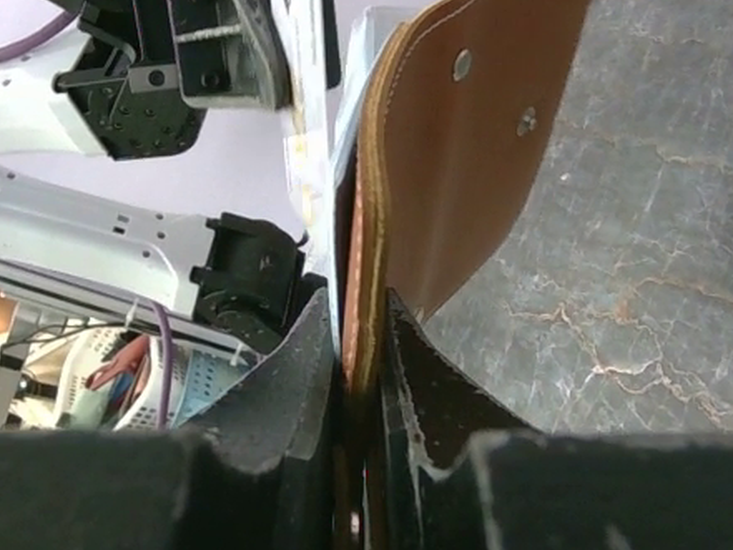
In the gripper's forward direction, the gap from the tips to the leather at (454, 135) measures 3 centimeters.
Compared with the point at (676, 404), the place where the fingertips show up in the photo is higher.
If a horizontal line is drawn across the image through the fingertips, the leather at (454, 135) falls above it.
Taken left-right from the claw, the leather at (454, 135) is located 2 centimeters to the right.
